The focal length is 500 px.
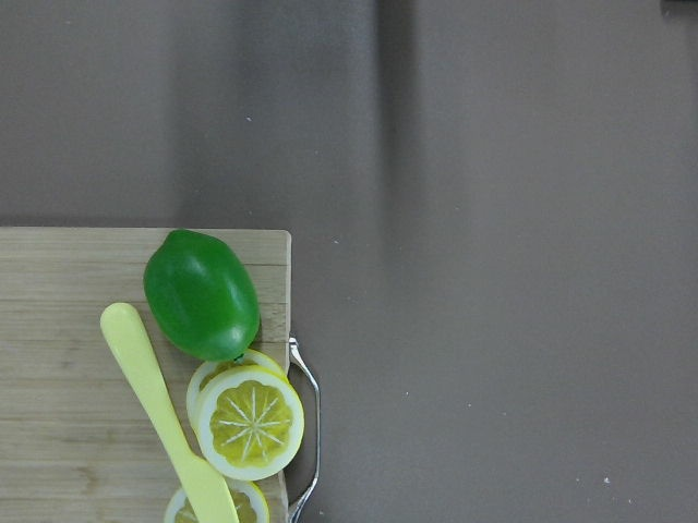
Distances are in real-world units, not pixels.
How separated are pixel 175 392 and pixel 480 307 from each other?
187 mm

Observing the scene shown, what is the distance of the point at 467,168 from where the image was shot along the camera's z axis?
0.313 meters

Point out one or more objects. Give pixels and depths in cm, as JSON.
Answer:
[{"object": "yellow knife", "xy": [165, 425], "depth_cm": 27.9}]

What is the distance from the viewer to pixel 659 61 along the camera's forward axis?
31.9 centimetres

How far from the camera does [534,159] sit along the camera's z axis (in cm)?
31.5

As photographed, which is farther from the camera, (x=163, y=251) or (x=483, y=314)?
(x=483, y=314)

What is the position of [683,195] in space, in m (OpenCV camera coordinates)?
(0.211, -0.041, 0.318)

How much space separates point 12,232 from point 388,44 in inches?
9.76

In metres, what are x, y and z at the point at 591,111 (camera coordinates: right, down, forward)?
(0.152, -0.093, 0.317)

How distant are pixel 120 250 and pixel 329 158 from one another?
13.3 cm

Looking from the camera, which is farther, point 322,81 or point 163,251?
point 322,81

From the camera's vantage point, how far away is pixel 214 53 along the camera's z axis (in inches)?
12.16

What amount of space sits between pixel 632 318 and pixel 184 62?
0.319 metres

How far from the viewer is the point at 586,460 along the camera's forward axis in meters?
0.313

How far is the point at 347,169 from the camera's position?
1.018 ft

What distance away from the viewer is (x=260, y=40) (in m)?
0.310

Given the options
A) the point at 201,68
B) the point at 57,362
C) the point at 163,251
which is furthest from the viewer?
the point at 201,68

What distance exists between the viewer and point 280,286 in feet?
0.957
